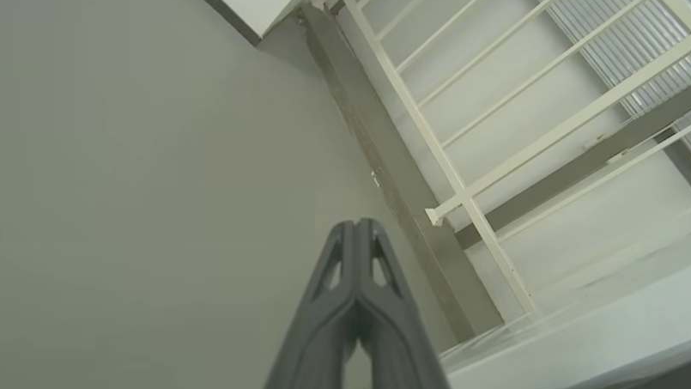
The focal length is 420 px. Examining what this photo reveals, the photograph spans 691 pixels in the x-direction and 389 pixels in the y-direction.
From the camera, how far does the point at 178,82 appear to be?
93.9 centimetres

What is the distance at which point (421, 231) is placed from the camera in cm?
122.6

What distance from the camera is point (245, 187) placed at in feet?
3.011

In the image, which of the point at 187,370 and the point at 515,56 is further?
the point at 515,56

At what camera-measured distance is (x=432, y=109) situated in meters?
1.389

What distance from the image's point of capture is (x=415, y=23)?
4.644 feet

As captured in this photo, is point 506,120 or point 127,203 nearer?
point 127,203

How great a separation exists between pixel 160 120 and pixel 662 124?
120.9 cm

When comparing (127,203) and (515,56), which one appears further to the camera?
(515,56)

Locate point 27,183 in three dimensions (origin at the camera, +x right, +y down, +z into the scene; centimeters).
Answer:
(-46.0, -1.6, 61.9)

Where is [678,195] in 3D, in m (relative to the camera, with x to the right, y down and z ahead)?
(0.858, 0.005, 1.018)

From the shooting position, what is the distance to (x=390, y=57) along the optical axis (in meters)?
1.475

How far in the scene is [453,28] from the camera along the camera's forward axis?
133.8 centimetres

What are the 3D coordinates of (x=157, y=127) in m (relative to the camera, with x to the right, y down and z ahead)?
(-0.370, -0.133, 0.834)

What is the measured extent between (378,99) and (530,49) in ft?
1.776

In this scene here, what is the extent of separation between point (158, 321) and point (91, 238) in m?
0.160

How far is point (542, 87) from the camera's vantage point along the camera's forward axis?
1199mm

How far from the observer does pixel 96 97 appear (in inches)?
30.27

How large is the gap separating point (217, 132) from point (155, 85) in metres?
0.159

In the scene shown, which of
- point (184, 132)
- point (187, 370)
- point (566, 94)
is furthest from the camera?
point (566, 94)

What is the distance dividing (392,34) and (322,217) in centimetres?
80.0

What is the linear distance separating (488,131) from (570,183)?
286 mm

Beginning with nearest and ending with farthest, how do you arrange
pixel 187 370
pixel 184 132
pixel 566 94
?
pixel 187 370, pixel 184 132, pixel 566 94
